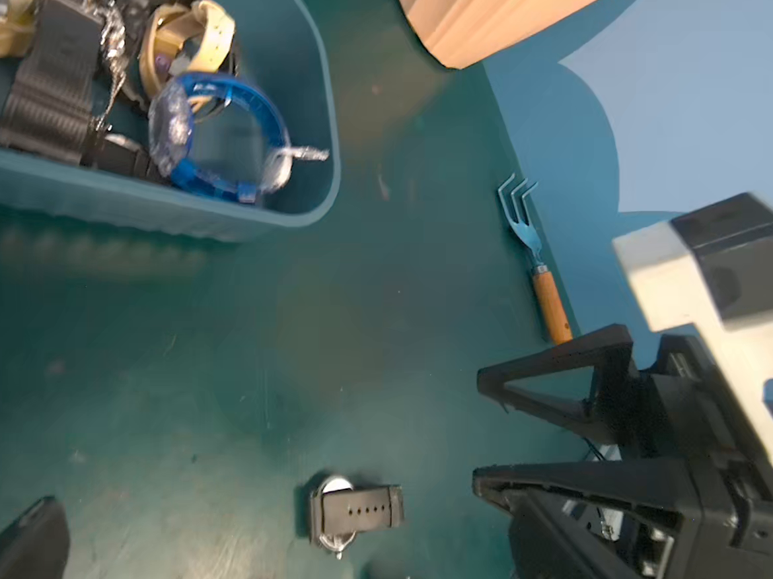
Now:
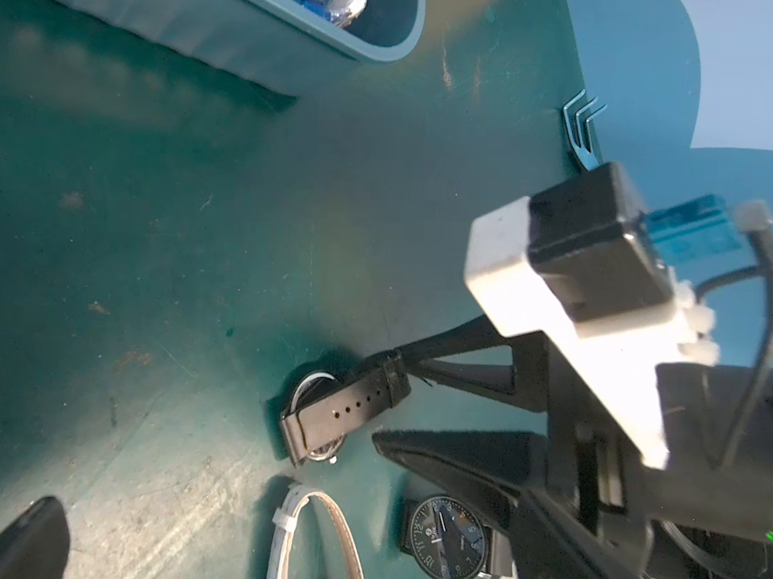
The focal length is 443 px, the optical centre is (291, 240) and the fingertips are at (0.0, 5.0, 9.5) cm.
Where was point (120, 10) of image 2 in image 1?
[91, 215]
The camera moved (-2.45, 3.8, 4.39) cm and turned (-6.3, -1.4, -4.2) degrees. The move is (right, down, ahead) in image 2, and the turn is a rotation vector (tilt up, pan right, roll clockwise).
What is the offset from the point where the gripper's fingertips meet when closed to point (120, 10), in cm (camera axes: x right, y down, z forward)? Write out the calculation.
Match in image 1: (91, 215)
Lens distortion: small, but non-square pixels can throw off triangulation
Depth ~ 16.6 cm
Right of the camera ~ -6.4 cm
Down from the camera ~ -8.1 cm
From the fingertips = (right, down, depth) - fingertips = (-6.4, -8.1, 16.6) - (0.0, 5.0, 9.5) = (-6.4, -13.1, 7.1) cm
Between the fingers? no
